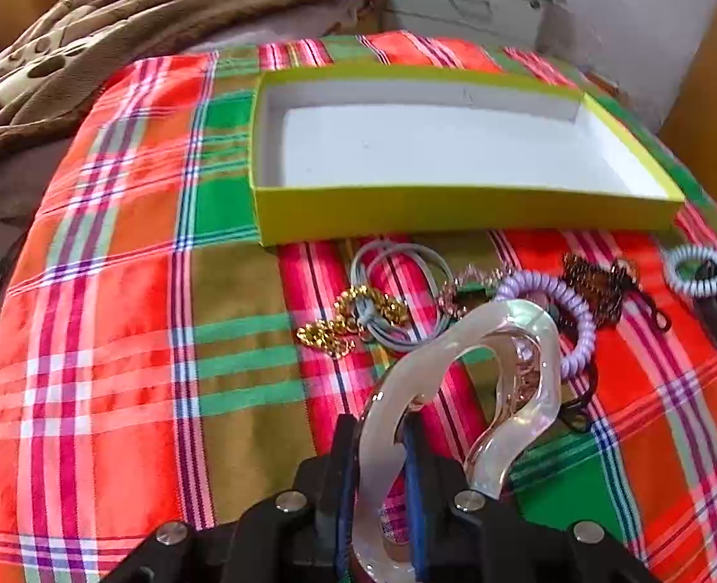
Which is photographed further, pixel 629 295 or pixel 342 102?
pixel 342 102

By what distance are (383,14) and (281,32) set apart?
0.421 m

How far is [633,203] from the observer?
0.199 metres

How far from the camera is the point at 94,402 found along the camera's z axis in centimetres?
13.2

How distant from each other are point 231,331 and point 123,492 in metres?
0.080

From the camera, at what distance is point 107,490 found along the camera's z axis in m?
0.111

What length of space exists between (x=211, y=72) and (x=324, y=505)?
366 millimetres

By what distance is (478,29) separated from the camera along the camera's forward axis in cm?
76.4

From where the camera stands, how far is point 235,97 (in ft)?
0.919

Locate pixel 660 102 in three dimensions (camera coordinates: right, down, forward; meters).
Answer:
(1.085, -0.733, 0.994)

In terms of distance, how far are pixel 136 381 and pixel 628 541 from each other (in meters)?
0.215

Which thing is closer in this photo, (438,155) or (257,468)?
(257,468)

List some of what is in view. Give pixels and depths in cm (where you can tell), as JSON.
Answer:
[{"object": "grey cords", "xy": [403, 294]}, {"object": "clear hair clip", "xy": [467, 396]}, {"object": "purple coil tie", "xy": [565, 326]}, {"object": "yellow box", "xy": [448, 211], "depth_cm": 18.4}]

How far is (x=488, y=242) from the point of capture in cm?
19.7

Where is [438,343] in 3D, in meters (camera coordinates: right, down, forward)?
(0.023, 0.015, 0.110)

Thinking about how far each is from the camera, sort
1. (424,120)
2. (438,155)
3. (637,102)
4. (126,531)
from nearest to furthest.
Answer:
(126,531), (438,155), (424,120), (637,102)

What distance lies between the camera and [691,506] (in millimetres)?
113

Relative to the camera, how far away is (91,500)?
0.353 ft
